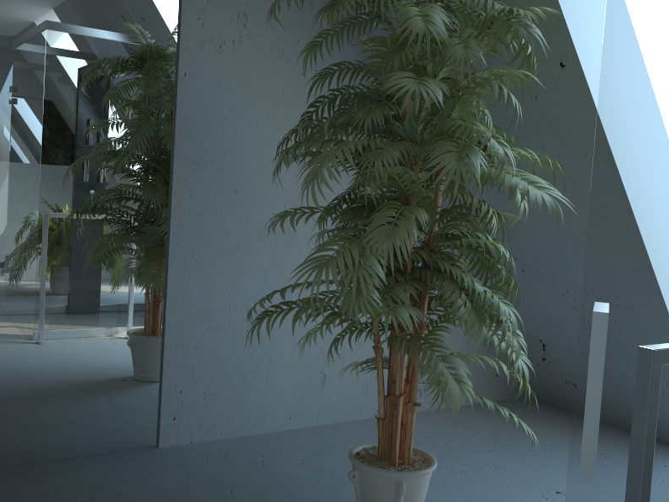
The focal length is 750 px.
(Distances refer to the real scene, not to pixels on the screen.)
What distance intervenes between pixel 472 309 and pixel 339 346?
147 cm

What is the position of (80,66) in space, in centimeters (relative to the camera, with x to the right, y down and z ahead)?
(-96, -69, 276)

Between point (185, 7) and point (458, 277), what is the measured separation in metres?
1.62

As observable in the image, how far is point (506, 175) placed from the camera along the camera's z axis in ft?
6.80

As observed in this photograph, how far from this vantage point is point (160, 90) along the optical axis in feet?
9.68

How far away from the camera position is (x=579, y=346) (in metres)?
0.72

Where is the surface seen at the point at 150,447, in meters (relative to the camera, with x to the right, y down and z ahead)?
(-0.76, 0.81, 3.08)

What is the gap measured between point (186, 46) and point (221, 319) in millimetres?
1145

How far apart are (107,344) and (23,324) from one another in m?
0.33

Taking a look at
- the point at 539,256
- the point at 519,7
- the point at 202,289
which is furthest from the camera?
the point at 539,256

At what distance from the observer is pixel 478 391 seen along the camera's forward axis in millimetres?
4141

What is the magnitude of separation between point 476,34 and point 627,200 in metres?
1.56

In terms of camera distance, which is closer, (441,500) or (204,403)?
(441,500)

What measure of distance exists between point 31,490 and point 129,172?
1216mm

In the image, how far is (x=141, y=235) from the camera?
2.97m

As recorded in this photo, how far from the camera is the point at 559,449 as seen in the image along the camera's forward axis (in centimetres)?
346

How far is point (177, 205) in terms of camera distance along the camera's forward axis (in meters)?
3.03

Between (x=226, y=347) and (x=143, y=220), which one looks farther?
(x=226, y=347)

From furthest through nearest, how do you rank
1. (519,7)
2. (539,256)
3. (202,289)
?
(539,256) → (202,289) → (519,7)

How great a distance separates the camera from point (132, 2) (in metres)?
2.85

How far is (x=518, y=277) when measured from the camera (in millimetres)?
3700

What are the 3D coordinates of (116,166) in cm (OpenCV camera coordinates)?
(-85, -33, 288)

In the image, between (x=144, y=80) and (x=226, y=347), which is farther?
(x=226, y=347)
